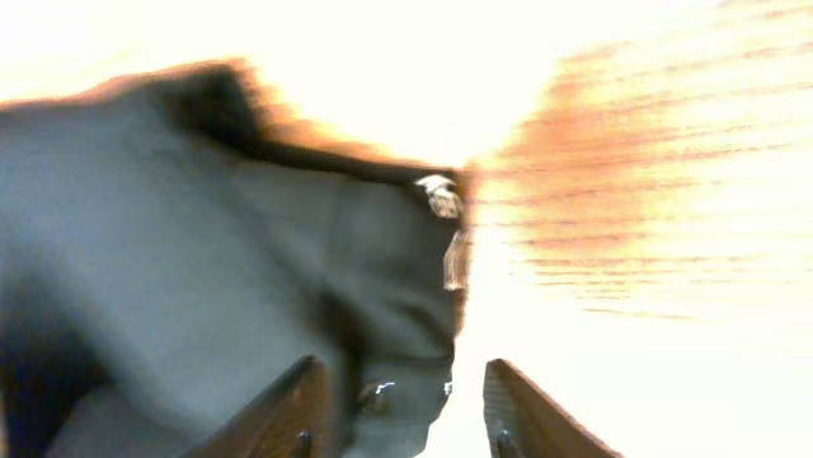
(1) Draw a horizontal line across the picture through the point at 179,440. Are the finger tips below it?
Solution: No.
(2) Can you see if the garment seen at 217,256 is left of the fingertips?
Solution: Yes.
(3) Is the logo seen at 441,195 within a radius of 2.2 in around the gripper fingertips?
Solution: No.
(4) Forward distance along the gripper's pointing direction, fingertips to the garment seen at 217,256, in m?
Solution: 0.071 m.
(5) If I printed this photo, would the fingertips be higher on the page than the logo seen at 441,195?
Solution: No.
